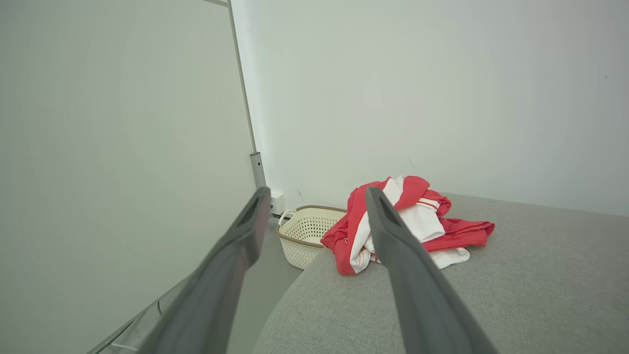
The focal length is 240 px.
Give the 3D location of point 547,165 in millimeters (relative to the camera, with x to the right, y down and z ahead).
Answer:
(546, -9, 535)

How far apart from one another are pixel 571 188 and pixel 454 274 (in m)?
0.48

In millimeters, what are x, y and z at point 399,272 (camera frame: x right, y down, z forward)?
(27, 32, 73)

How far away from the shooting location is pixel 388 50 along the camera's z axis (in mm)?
662

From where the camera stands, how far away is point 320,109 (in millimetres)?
828

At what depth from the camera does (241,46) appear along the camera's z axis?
2.914ft

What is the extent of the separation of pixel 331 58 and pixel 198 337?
0.81 meters

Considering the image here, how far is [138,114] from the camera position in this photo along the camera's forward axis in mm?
612

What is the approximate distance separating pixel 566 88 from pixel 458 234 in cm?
44.8

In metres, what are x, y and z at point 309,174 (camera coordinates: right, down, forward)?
(-0.009, 0.019, 0.930)

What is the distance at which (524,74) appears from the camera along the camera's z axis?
51.6cm

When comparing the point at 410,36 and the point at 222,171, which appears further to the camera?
the point at 222,171

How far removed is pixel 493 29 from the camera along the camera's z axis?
0.53m

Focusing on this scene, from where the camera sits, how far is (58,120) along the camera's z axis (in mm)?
479

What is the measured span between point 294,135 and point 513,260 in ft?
2.44

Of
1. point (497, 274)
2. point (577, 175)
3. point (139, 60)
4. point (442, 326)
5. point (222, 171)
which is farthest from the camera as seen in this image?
point (222, 171)

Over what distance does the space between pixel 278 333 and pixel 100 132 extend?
59.3cm

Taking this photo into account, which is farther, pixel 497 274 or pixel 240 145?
pixel 240 145

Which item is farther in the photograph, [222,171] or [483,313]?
[222,171]

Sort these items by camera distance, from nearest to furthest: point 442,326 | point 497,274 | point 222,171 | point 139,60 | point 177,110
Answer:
1. point 442,326
2. point 497,274
3. point 139,60
4. point 177,110
5. point 222,171

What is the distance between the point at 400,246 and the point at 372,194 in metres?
0.03

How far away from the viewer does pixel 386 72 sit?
68.0 centimetres

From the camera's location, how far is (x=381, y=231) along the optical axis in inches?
3.38
